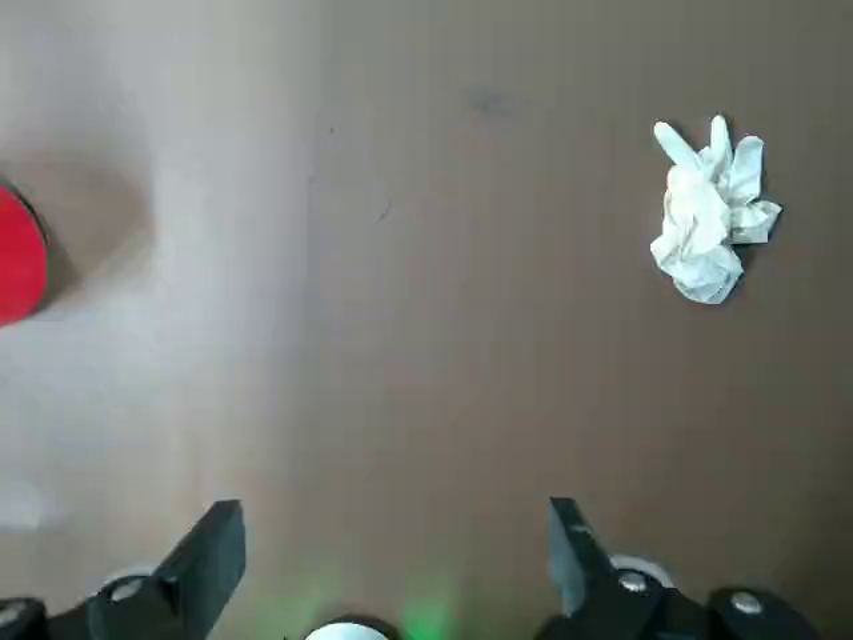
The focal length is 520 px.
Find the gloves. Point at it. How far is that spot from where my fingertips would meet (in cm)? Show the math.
Where the fingertips would meet: pixel (399, 503), depth ≈ 15.6 cm
Gloves: pixel (707, 222), depth ≈ 50.9 cm
Ahead = object depth - fingertip depth = 50.9 - 15.6 = 35.3 cm
Right of the fingertips ≈ 28.5 cm
Down from the fingertips ≈ -15.4 cm
Straight-line distance = √(ahead² + right² + down²) = √(35.3² + 28.5² + (-15.4)²) = 47.9 cm
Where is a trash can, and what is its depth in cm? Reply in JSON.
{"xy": [16, 255], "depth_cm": 53.7}
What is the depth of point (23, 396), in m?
0.642
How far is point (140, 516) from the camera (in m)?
0.680
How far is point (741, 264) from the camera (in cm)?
54.6
